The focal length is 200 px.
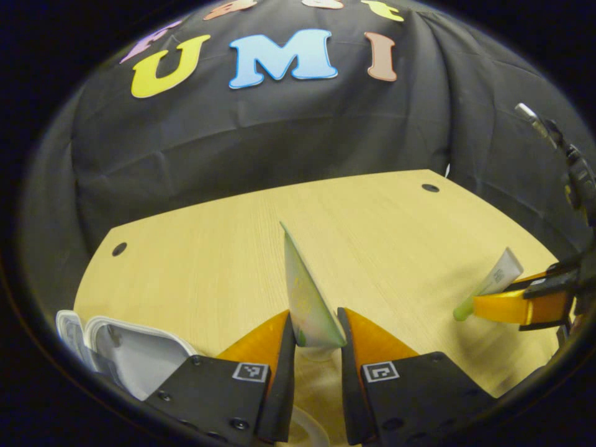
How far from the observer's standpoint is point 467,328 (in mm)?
149

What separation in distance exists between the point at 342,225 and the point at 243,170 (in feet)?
1.371

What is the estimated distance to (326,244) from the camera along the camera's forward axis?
0.324 m

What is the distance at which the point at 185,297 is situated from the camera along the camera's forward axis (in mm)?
251

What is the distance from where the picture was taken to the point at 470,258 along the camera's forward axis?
9.39 inches

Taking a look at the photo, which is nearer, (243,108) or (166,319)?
(166,319)

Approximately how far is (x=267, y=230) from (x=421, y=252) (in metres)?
0.284

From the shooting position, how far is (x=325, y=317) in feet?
0.308

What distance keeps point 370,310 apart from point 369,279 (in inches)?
2.15

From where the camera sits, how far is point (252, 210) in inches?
17.30

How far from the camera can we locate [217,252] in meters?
0.332

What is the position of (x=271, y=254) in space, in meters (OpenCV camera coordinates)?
(-0.044, 0.057, 0.318)

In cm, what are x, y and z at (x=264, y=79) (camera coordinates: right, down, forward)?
(-12.8, -53.4, 47.5)

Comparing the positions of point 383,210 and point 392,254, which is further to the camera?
point 383,210

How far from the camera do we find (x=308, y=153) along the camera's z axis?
61.5 cm

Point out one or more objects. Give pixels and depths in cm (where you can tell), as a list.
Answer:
- pale green tube (305, 297)
- bench (218, 261): 31.4 cm
- white suitcase (132, 353)

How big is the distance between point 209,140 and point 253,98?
0.688ft

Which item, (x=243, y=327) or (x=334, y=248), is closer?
(x=243, y=327)
